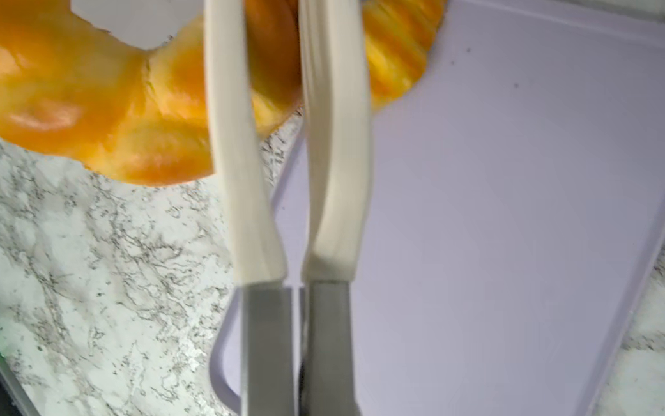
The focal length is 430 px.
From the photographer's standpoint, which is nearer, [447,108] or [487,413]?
[487,413]

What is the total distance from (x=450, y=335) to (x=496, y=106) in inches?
6.56

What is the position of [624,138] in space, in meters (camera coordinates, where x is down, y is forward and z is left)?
(-0.045, 0.311, -0.200)

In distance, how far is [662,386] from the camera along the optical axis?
0.29 meters

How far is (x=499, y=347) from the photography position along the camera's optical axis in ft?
1.05

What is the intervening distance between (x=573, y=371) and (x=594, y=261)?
0.07m

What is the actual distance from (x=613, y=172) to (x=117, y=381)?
45.8 centimetres

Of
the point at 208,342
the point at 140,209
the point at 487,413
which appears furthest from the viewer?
the point at 140,209

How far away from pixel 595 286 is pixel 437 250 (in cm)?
10.4

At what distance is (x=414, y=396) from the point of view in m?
0.33

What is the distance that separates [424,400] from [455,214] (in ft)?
0.44

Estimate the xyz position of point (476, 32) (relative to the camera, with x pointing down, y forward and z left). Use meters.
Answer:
(-0.131, 0.347, -0.113)

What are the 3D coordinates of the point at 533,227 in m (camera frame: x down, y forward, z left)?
(0.012, 0.321, -0.143)

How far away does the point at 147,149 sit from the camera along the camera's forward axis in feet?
0.35

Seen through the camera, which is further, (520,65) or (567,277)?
(520,65)

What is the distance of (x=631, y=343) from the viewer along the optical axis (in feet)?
0.99

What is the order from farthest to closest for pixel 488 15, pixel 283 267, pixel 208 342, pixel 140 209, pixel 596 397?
pixel 140 209 → pixel 208 342 → pixel 488 15 → pixel 596 397 → pixel 283 267

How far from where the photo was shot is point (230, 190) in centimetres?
6.9

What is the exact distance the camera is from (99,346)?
0.42 m

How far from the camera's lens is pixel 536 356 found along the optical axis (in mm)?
312

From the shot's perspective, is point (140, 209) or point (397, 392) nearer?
point (397, 392)

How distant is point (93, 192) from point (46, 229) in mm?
75

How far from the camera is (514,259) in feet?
1.06
